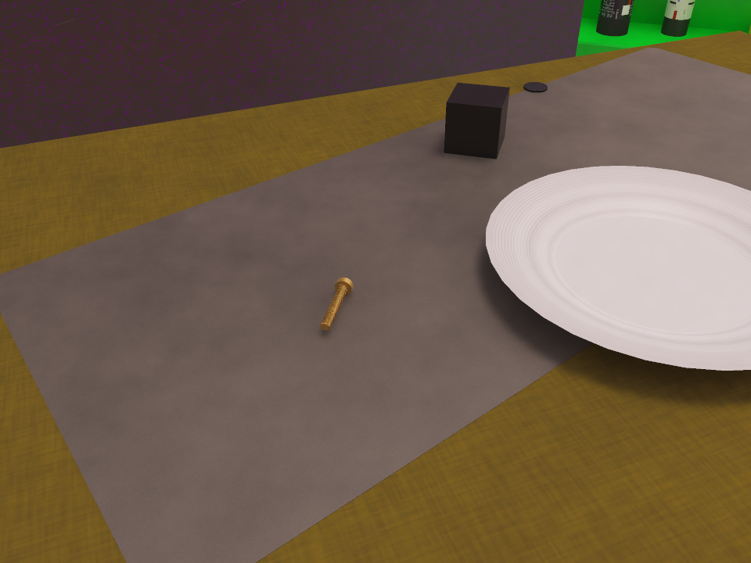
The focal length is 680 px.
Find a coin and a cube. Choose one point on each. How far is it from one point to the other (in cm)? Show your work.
Coin: pixel (535, 87), depth ≈ 59.3 cm
Cube: pixel (476, 120), depth ≈ 47.7 cm
Gap in the image plane ≈ 8.9 cm
Depth gap = 59.3 − 47.7 = 11.6 cm
Distance = √(gap in the image plane² + depth gap²) = √(8.9² + 11.6²) = 14.6 cm
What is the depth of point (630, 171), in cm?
43.7
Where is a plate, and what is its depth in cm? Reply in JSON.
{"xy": [634, 261], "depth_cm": 38.0}
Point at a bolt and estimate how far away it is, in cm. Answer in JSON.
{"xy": [342, 291], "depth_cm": 35.8}
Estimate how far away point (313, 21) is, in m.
0.836
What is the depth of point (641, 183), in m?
0.431
